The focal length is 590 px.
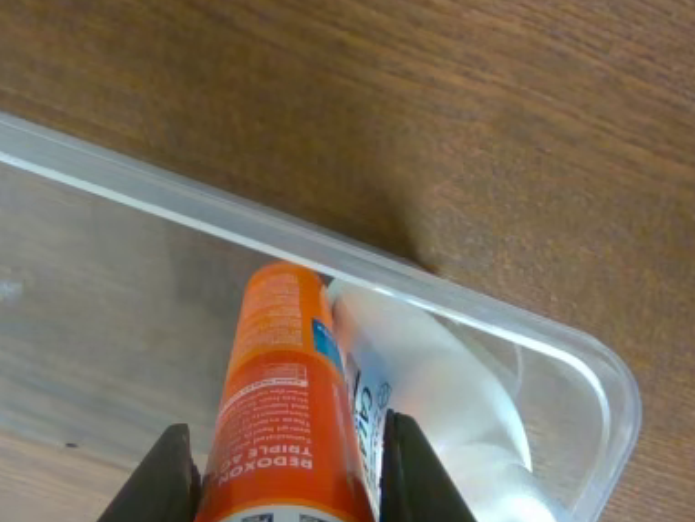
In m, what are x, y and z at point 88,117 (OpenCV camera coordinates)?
(-0.089, -0.049, 0.191)

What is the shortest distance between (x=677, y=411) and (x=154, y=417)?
8.15 inches

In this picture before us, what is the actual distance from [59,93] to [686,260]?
0.237m

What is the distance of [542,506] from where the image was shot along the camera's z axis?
11.6cm

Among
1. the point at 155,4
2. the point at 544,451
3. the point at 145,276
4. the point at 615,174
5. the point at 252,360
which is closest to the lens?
the point at 252,360

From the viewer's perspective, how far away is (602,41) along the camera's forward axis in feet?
0.716

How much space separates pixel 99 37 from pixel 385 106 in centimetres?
10.1

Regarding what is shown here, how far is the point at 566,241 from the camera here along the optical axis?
0.766 ft

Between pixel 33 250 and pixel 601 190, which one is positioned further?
pixel 601 190

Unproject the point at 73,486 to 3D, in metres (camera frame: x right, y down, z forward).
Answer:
(-0.108, 0.089, 0.222)

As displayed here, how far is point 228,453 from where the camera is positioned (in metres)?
0.083

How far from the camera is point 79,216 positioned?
0.650 feet

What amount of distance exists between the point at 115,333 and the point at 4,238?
5.3 cm

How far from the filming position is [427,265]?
0.741 feet

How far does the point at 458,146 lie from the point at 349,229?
48 millimetres

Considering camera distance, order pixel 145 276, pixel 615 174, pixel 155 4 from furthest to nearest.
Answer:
pixel 615 174 → pixel 145 276 → pixel 155 4

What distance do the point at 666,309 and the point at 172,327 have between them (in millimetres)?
188

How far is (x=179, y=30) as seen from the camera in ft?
0.624

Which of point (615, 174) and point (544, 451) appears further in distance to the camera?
point (544, 451)

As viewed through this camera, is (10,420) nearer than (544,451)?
Yes

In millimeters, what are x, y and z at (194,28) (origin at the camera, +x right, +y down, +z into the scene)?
(-51, -78, 191)

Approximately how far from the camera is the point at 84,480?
22.2 cm

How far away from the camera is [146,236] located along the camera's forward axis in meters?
0.204
